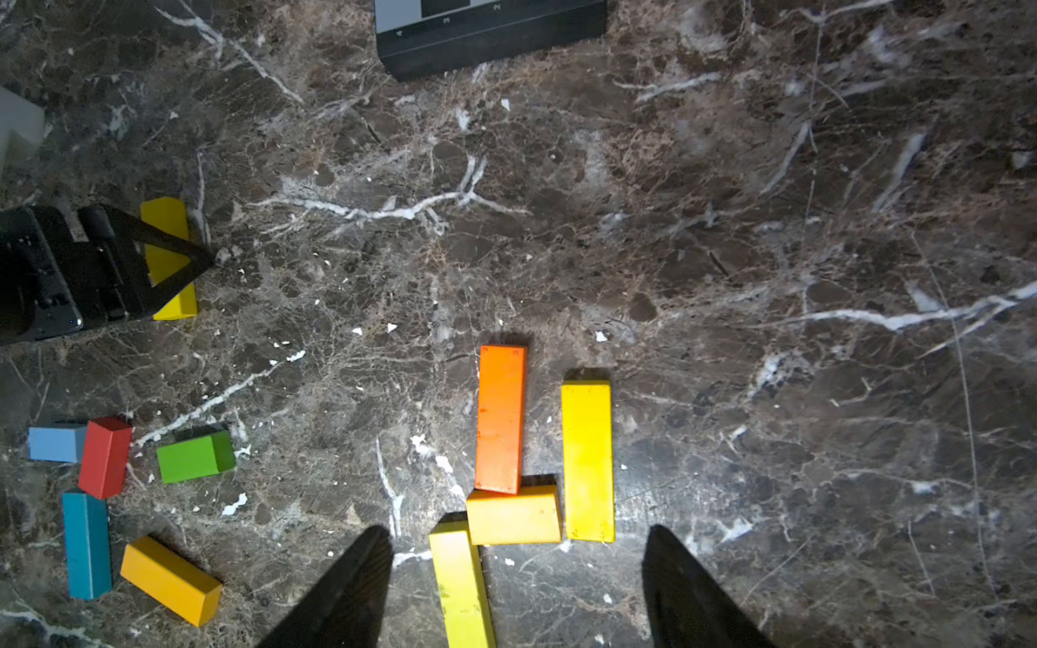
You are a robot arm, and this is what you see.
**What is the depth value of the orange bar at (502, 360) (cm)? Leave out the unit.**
23.4

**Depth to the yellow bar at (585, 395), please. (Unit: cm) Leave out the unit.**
22.3

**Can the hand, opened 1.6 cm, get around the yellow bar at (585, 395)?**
No.

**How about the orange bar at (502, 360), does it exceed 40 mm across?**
No.

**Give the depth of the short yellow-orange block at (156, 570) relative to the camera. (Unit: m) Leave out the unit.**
0.306

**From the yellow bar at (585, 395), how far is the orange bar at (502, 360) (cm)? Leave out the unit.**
5.5

